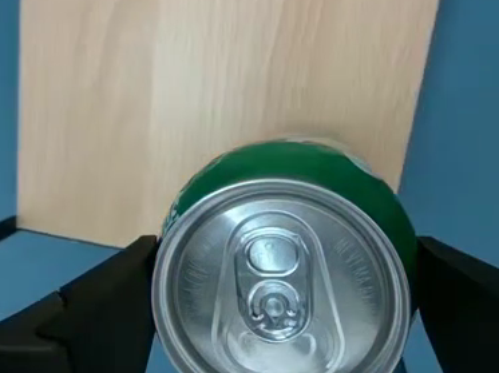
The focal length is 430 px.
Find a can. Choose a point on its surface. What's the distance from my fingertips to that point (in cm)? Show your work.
Where the fingertips would meet: at (287, 255), depth ≈ 11.0 cm
Can: at (286, 265), depth ≈ 8.6 cm
Forward = object depth - fingertip depth = 8.6 - 11.0 = -2.4 cm
Right of the fingertips ≈ -0.2 cm
Down from the fingertips ≈ -0.2 cm
Distance = √(forward² + right² + down²) = √((-2.4)² + (-0.2)² + (-0.2)²) = 2.4 cm
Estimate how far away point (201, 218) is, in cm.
8.6
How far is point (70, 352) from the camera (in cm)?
6.1
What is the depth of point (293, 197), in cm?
8.3
